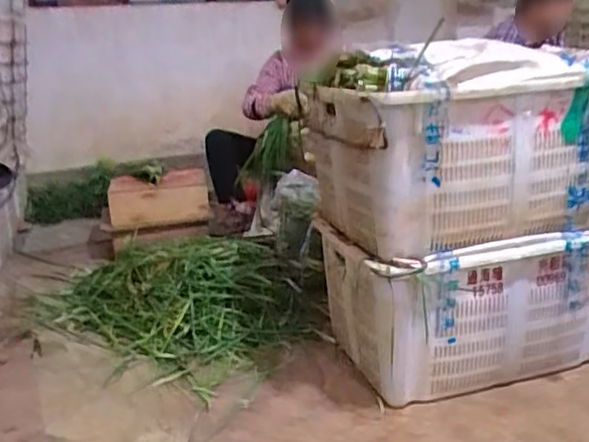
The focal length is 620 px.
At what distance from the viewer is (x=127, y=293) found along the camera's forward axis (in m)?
1.888

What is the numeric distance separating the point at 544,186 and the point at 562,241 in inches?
6.10

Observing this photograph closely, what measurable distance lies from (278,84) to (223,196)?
1.832ft

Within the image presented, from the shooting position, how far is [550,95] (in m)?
1.256

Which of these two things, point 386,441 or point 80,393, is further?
point 80,393

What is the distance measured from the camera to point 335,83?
1322 mm

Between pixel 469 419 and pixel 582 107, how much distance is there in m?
0.703

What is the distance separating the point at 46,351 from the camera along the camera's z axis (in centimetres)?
171.1

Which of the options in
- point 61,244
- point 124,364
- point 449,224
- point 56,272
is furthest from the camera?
point 61,244

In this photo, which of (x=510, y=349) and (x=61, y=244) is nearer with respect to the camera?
(x=510, y=349)

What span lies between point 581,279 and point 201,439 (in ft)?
3.019

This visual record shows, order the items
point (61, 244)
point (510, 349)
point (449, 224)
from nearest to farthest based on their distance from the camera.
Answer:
point (449, 224), point (510, 349), point (61, 244)

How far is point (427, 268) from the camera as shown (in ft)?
4.117

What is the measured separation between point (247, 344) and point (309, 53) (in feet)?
3.189

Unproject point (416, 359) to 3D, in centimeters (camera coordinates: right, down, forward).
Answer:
(27.8, 31.5, 141.1)

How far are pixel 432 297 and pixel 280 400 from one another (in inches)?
17.83

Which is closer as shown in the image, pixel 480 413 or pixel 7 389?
pixel 480 413

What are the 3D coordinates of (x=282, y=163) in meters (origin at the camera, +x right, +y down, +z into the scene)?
(-0.050, -0.232, 2.496)

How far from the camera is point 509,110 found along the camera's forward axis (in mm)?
1202

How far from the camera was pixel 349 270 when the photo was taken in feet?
4.624

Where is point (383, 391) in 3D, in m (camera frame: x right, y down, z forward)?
(0.218, 0.416, 1.511)

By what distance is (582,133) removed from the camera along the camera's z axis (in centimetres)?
130.5

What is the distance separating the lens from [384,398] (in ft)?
4.967
